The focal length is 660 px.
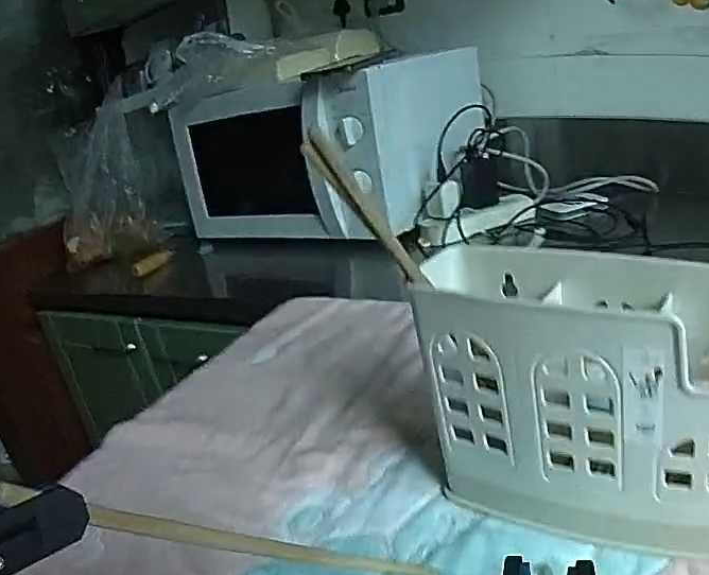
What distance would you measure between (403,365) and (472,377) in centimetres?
22.7

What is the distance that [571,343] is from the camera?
283 millimetres

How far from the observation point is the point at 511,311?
0.973 feet

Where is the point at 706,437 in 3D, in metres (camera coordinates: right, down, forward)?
(0.159, 0.066, 0.261)

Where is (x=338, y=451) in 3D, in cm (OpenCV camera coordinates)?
(-1.4, 11.5, 45.9)

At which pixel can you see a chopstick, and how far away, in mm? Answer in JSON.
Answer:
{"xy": [263, 542], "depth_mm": 381}

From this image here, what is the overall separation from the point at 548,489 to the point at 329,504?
14.9 centimetres

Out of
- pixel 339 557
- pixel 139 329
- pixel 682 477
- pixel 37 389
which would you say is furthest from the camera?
pixel 37 389

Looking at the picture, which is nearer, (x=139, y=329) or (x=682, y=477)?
(x=682, y=477)

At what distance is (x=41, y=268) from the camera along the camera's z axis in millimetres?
1288

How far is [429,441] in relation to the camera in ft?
1.464

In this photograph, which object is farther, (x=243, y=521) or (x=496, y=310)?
(x=243, y=521)

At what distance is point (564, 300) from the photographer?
13.54 inches

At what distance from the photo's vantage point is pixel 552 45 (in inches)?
40.02

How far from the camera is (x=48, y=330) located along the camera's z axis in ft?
4.172

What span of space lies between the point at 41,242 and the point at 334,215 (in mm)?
746

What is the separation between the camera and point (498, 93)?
1.106 meters

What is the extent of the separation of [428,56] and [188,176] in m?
0.458
